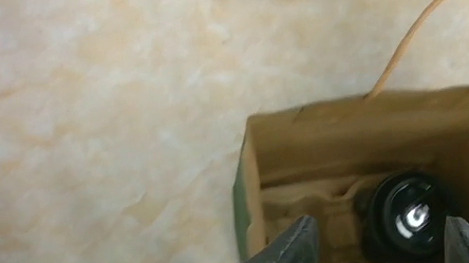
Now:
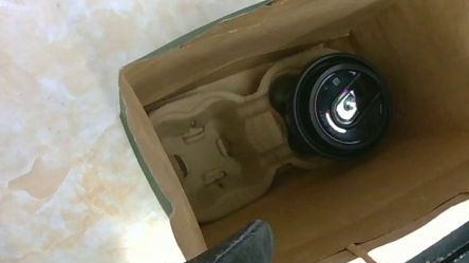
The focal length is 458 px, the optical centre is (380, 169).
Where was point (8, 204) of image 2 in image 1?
[119, 226]
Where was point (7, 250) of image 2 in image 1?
out of view
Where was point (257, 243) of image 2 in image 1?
on the gripper
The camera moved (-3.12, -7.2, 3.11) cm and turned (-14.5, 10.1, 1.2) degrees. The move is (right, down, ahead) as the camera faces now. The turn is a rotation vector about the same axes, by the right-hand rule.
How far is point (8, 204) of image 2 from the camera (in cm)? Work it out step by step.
Same point in image 1: (119, 226)
Lens distortion: too large to triangulate
Depth ≈ 36.2 cm
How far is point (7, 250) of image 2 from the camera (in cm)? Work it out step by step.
Same point in image 1: out of view, so can't triangulate
Depth ≈ 36.2 cm
